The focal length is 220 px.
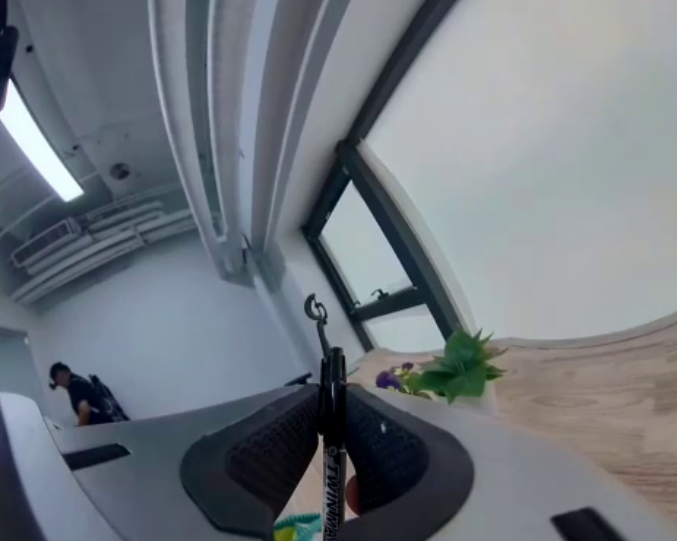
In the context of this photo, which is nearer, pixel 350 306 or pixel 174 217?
pixel 350 306

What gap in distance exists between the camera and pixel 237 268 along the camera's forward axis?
2485 millimetres

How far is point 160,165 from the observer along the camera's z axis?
191.7 centimetres

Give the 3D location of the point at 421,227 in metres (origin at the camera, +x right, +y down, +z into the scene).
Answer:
(0.397, -0.206, 1.014)

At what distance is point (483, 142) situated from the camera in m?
0.639

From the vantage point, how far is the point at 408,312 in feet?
4.187

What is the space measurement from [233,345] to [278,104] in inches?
93.77

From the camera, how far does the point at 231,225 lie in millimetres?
1671

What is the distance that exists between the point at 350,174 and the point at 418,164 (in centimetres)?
38.4

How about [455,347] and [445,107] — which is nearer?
[455,347]

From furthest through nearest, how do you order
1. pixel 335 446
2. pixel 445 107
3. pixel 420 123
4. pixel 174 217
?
pixel 174 217 > pixel 420 123 > pixel 445 107 > pixel 335 446

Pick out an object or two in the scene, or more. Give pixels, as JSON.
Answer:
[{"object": "black pen", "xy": [331, 413]}]

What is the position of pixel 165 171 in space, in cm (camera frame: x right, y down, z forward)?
(-197.1, -115.5, 202.5)

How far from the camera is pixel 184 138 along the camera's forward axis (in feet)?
2.576

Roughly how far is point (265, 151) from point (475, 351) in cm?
138.2

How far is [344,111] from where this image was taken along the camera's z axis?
909 mm

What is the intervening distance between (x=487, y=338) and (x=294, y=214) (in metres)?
1.540

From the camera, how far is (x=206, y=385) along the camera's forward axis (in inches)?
81.56
